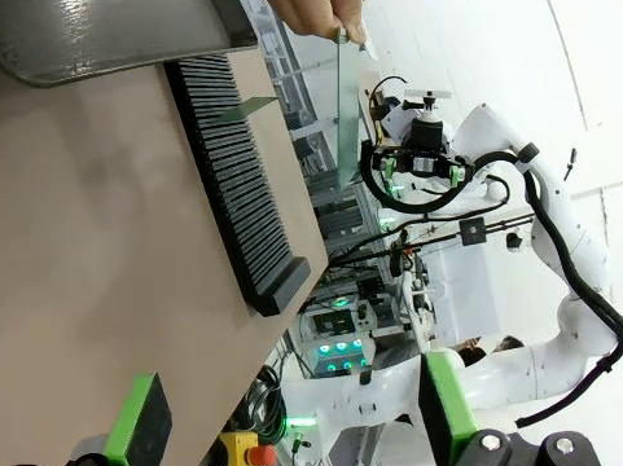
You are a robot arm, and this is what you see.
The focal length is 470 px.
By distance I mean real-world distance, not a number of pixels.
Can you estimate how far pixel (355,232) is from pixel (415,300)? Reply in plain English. Just about 0.55 meters.
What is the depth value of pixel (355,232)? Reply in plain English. Maybe 2.70 meters.
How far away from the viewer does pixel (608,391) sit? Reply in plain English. It's roughly 2.85 meters from the lens.
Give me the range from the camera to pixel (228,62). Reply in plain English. Looks like 0.78 meters.
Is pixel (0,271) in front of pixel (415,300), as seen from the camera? Yes.
